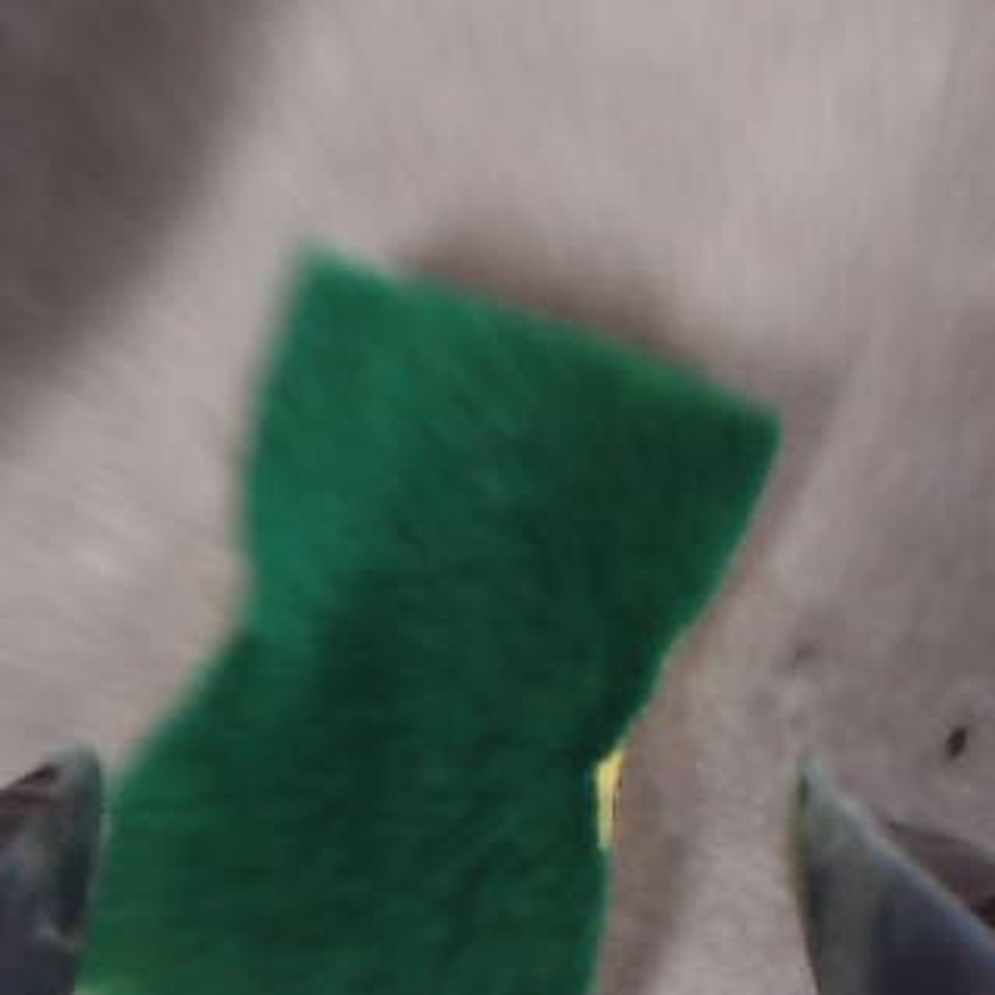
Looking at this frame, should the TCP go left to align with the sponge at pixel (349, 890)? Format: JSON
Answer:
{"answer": true}
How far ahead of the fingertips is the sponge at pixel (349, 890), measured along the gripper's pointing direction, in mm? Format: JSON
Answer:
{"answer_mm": 28}
